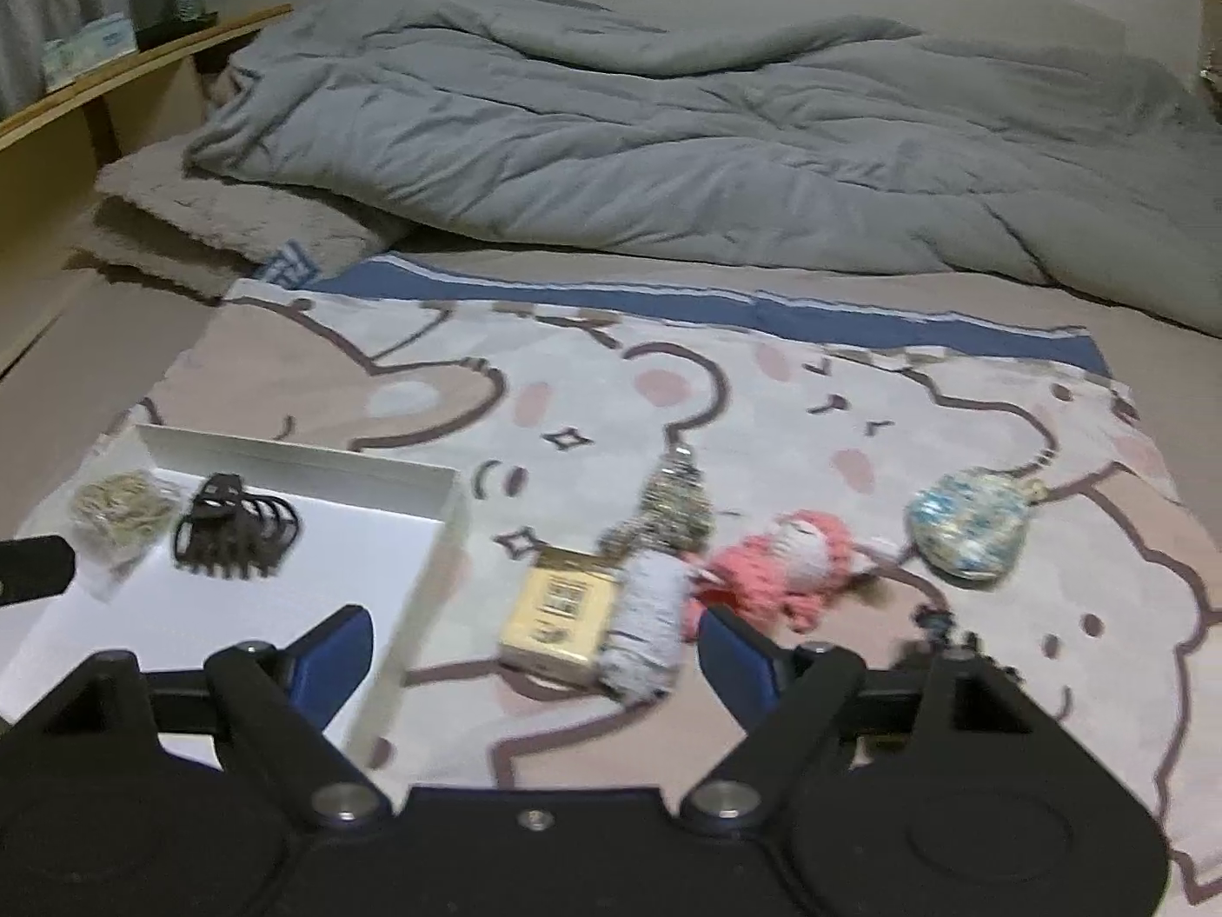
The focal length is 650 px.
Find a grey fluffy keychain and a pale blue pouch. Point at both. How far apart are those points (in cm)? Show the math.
Grey fluffy keychain: at (648, 622), depth: about 32.8 cm
Pale blue pouch: at (966, 534), depth: about 35.7 cm
Gap in the image plane: about 22.6 cm
Depth gap = 35.7 - 32.8 = 2.9 cm
Distance = sqrt(gap in the image plane^2 + depth gap^2) = sqrt(22.6^2 + 2.9^2) = 22.8 cm
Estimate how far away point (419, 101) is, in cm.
72.3
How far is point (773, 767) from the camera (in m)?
0.060
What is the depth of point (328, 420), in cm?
53.9
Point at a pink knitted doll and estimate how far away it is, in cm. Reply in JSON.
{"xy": [783, 561], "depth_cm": 35.5}
